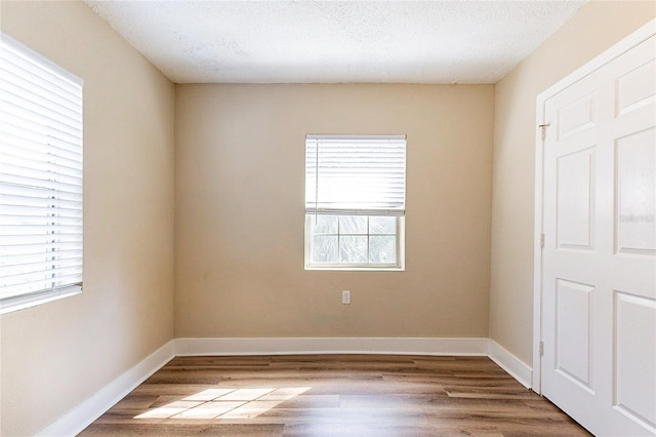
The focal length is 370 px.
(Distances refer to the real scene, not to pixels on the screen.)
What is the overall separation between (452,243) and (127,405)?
282cm

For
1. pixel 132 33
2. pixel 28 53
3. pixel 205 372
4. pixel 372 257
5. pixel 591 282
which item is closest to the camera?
pixel 28 53

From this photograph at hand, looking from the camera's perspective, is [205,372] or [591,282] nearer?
[591,282]

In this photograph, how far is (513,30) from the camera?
2.46m

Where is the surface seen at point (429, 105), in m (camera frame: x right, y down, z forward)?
(0.93, -1.03, 3.40)

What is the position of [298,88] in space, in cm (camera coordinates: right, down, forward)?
(-27, -118, 340)

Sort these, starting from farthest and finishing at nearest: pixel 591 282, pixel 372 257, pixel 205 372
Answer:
pixel 372 257 > pixel 205 372 > pixel 591 282

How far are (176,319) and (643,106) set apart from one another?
11.9 feet

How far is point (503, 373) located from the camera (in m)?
2.98

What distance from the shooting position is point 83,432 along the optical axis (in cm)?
212

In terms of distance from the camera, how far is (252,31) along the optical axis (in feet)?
8.13

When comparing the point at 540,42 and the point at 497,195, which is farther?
the point at 497,195

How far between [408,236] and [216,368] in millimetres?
1999

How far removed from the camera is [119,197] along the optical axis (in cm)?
252

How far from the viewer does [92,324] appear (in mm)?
2244

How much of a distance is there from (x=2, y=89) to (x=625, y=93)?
2963mm

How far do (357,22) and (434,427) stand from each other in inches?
99.3

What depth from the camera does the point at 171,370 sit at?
3.03m

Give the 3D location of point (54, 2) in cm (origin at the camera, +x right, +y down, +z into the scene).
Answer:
(-141, -111, 192)

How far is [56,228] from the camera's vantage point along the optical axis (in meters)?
2.00

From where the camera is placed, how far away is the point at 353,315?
343 centimetres

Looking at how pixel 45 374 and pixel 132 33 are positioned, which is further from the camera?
pixel 132 33

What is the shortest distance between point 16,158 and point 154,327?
1.76 meters
